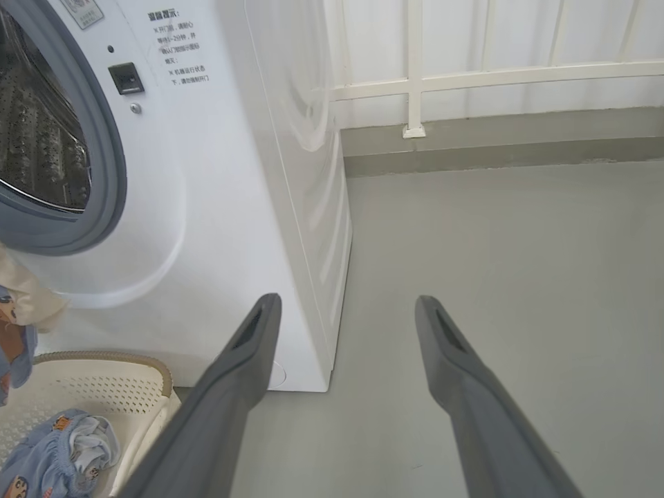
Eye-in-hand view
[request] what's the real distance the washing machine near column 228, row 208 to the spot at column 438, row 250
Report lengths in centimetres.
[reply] 53.0 centimetres
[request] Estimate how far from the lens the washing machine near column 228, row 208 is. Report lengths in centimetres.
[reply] 30.9 centimetres
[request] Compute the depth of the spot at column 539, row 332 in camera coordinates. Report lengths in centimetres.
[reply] 54.3 centimetres
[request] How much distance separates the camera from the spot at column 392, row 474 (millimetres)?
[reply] 426 millimetres
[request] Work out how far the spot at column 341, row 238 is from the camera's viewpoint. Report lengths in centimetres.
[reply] 64.2 centimetres
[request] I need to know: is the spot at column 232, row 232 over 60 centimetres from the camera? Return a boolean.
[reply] false
